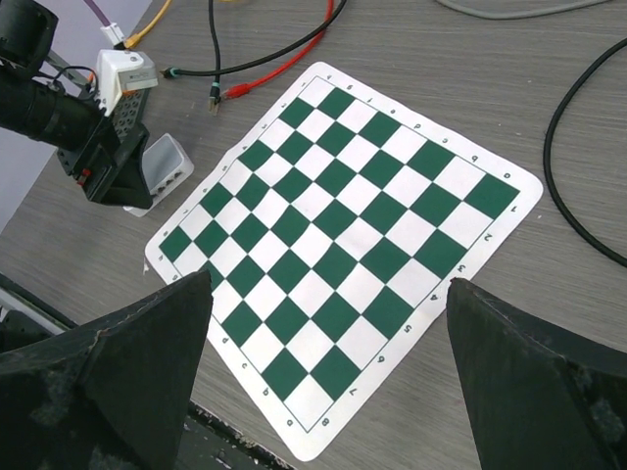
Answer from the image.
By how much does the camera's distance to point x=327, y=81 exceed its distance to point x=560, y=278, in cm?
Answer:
18.7
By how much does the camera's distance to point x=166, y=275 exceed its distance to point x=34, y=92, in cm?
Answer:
9.9
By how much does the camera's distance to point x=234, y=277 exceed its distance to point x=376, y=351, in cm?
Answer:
9.3
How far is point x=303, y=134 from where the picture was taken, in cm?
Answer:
51.5
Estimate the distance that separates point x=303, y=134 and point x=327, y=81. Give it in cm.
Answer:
8.0
